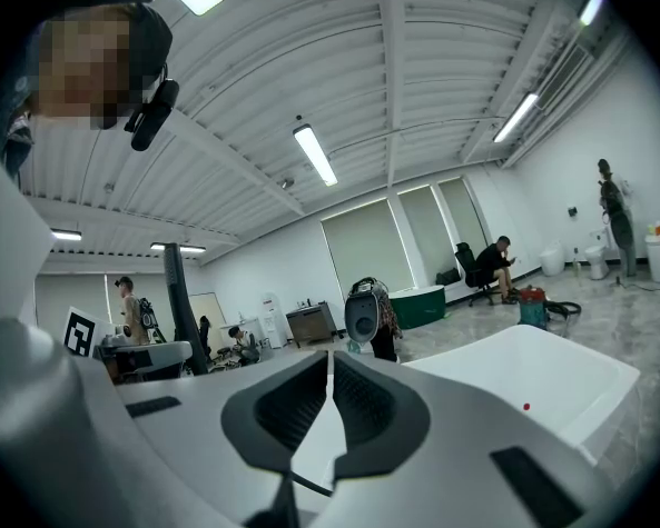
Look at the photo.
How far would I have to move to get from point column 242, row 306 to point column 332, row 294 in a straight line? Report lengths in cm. About 236.0 centimeters
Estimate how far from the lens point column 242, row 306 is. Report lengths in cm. About 387.7 centimeters
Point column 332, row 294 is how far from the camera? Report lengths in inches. About 134.9 inches
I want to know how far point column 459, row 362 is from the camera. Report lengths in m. About 0.630 meters
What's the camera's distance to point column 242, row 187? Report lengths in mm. About 2238 millimeters
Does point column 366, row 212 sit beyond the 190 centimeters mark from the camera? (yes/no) Yes
